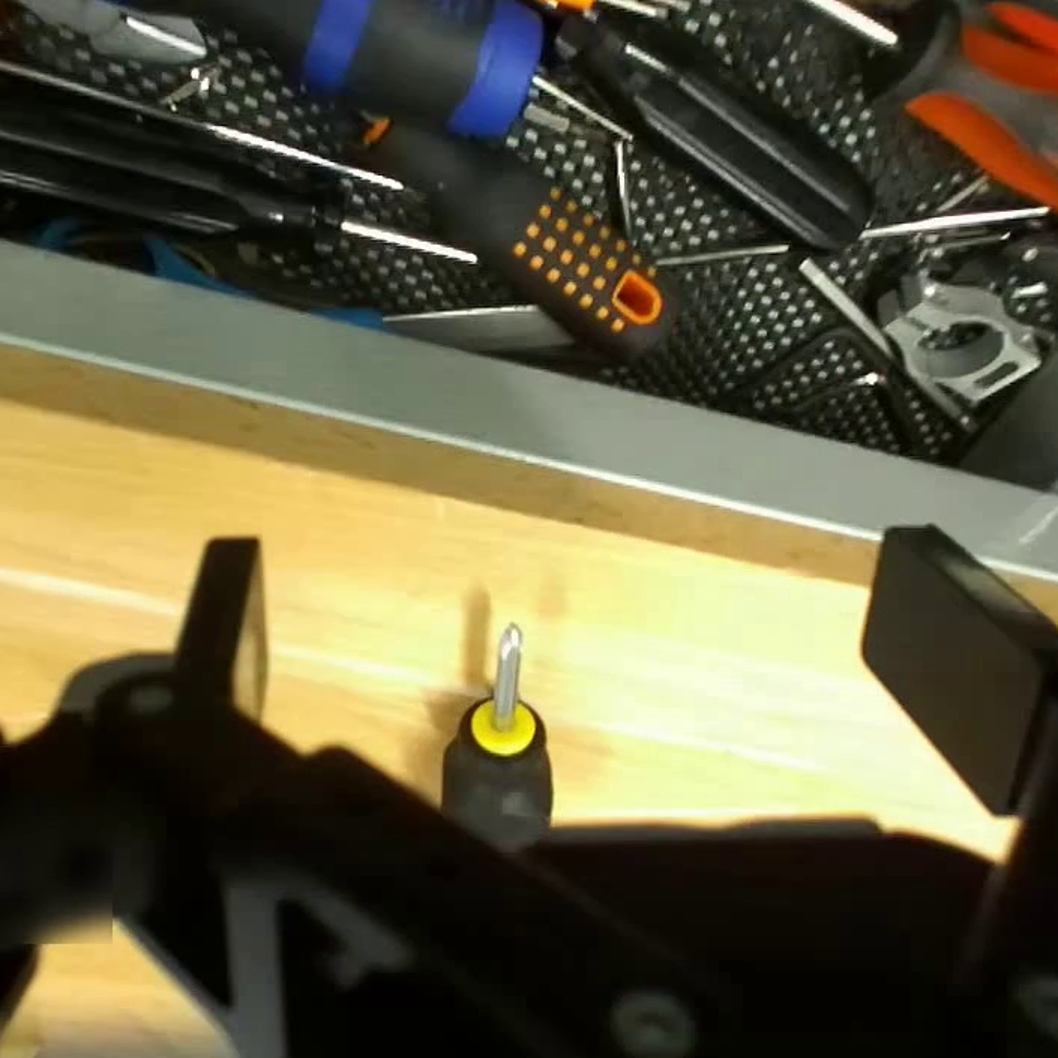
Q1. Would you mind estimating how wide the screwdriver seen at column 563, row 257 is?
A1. It measures about 2.7 centimeters.

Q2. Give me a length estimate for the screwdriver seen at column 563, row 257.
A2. I'd guess 9.6 centimeters.

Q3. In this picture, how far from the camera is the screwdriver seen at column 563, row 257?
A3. Looks like 29.7 centimeters.

